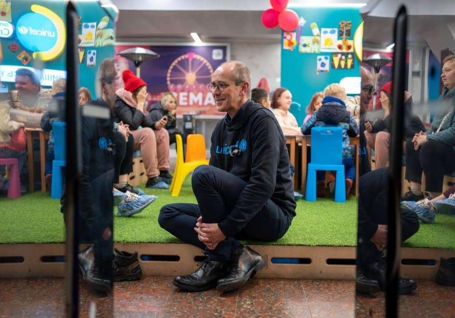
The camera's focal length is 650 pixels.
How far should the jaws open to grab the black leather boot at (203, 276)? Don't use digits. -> eleven centimetres
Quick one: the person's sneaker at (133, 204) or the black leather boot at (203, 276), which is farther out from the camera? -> the person's sneaker
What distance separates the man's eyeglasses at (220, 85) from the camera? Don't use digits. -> three hundred nine centimetres
